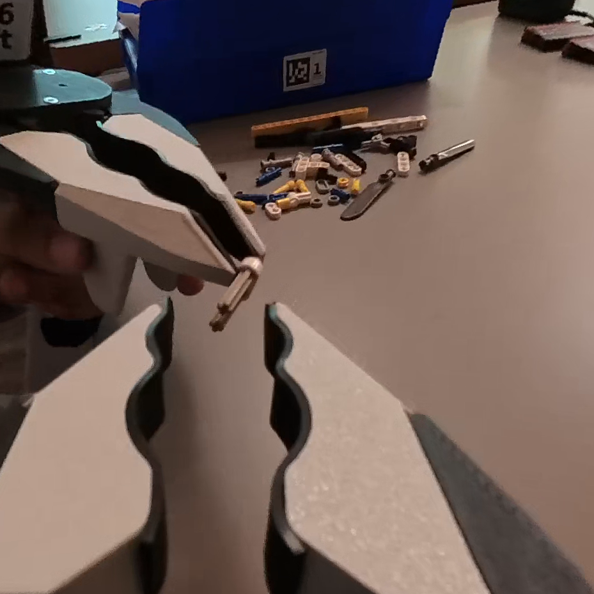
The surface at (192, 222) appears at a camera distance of 16.0cm.
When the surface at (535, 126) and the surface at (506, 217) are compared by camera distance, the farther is the surface at (535, 126).
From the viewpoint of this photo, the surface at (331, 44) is 49.3cm away.
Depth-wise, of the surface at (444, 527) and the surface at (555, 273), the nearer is the surface at (444, 527).
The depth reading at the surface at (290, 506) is 7.3cm.
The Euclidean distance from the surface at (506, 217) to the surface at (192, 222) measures 25.2cm.
